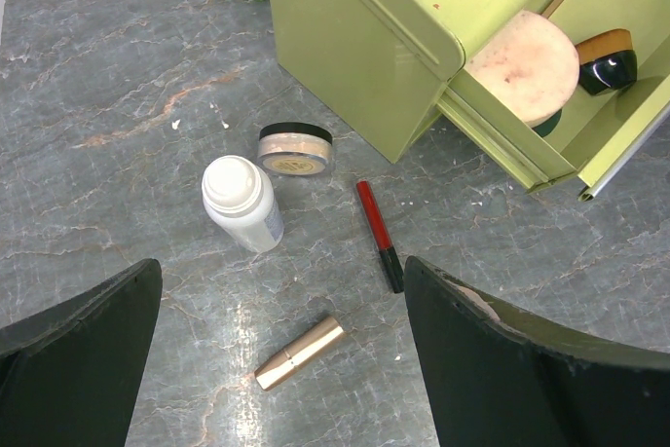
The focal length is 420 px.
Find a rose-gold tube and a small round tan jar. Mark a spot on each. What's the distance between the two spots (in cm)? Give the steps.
Rose-gold tube: pixel (323, 335), depth ≈ 33.7 cm
Small round tan jar: pixel (295, 153), depth ≈ 32.5 cm
Difference in the image plane ≈ 14.6 cm
Depth difference = 33.7 − 32.5 = 1.2 cm
Straight-line distance = √(difference in the image plane² + depth difference²) = √(14.6² + 1.2²) = 14.6 cm
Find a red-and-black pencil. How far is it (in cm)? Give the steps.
Pixel: (392, 268)
Edges: (360, 182), (401, 291)
Span in the image = √((401 − 360)² + (291 − 182)²) = 116 px
Real span ≈ 9.8 cm
Distance = focal length × real span / span in the image = 420 × 9.8 / 116 = 35.5 cm
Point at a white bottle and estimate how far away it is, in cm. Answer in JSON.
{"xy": [238, 190], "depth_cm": 22.9}
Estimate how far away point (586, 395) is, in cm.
6.0
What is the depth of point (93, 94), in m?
0.411
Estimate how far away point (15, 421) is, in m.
0.067
